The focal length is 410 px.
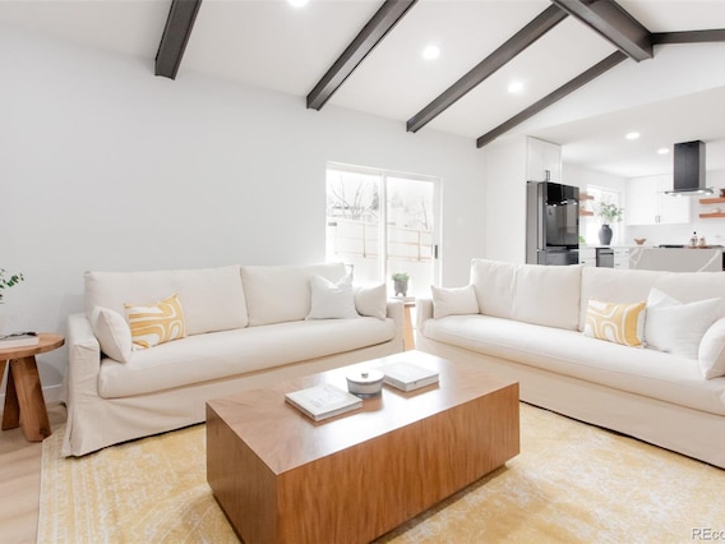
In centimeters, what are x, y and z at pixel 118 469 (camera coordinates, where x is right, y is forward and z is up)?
(-114, 192, -92)

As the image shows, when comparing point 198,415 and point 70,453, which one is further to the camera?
point 198,415

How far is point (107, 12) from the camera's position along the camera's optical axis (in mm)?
2631

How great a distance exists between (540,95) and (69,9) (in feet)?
13.6

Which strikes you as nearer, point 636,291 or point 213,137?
point 636,291

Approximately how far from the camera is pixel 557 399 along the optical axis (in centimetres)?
245

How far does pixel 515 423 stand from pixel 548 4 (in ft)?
10.1

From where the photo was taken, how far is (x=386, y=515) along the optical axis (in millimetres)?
1403

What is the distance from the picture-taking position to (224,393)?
2.46 meters

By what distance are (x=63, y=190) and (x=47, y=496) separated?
1.98m

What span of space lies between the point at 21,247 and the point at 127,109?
119 cm

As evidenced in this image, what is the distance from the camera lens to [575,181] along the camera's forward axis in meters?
6.83

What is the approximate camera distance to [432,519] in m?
1.55

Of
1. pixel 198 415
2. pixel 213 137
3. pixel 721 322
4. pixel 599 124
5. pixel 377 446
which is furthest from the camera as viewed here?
pixel 599 124

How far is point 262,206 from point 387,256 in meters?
1.63

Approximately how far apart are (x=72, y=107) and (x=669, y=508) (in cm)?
398

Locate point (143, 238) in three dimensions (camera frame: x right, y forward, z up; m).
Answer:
(-1.66, 3.11, 0.26)

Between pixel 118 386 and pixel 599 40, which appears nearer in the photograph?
pixel 118 386

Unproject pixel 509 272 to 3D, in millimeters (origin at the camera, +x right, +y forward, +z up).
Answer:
(1219, 3381, -5)

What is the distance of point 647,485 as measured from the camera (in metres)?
1.74

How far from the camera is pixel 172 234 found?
323cm

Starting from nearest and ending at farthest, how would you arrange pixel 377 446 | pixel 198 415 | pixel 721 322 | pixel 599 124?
1. pixel 377 446
2. pixel 721 322
3. pixel 198 415
4. pixel 599 124

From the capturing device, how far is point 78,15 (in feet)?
8.63
